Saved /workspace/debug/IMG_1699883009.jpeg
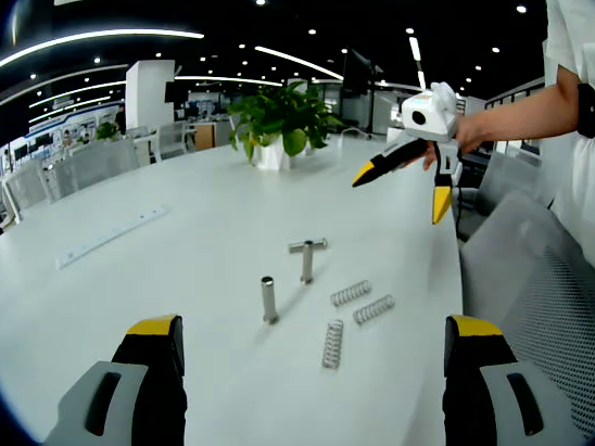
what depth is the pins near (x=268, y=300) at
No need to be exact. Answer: Approx. 21 cm
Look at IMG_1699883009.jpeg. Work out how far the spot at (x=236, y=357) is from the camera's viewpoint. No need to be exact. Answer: Approx. 19 cm
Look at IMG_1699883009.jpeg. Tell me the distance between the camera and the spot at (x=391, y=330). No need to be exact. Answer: Approx. 21 cm
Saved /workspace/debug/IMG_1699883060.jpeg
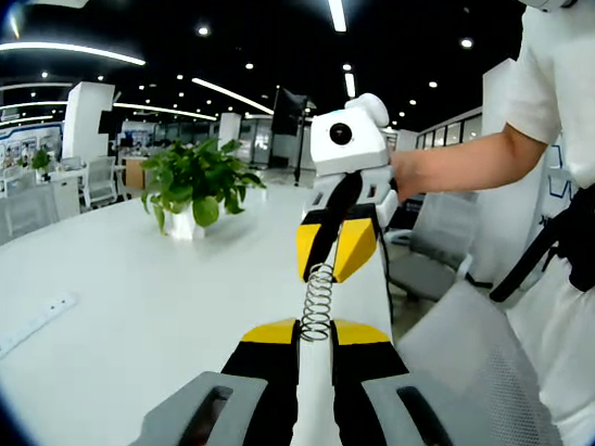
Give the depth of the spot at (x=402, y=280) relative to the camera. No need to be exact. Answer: Approx. 115 cm
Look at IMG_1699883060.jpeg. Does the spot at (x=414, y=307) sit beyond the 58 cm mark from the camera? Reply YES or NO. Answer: YES
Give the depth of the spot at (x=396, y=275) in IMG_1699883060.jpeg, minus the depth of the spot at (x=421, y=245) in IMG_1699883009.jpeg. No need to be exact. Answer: 84 cm
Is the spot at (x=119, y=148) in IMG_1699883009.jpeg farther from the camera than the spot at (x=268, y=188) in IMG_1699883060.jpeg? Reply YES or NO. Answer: NO
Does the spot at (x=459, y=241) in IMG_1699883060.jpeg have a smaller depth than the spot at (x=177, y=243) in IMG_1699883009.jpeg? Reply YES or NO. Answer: NO
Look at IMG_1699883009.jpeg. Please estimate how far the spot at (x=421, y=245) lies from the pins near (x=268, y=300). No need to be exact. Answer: Approx. 30 cm
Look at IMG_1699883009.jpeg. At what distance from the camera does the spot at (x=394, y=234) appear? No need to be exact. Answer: Approx. 40 cm
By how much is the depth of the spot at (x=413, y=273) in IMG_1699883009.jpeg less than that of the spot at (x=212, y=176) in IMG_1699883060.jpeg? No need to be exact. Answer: 25 cm
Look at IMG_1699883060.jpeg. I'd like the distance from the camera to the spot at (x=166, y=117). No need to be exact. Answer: Approx. 542 cm
